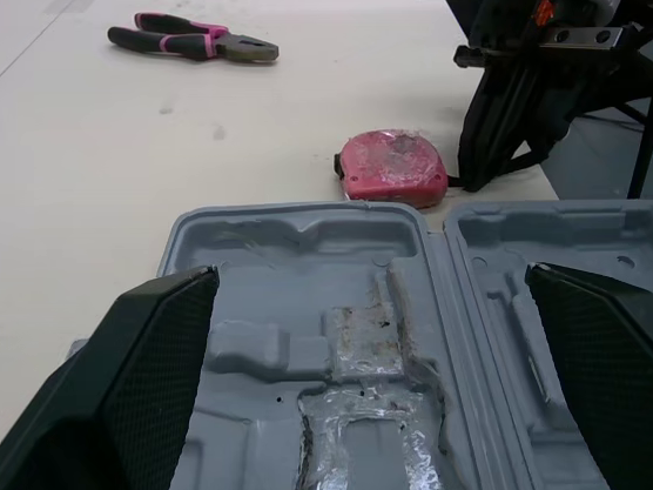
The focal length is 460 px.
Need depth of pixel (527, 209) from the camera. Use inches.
8.3

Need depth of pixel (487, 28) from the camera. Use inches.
8.9

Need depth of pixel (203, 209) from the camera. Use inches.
8.6

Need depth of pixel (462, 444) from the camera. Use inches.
5.7

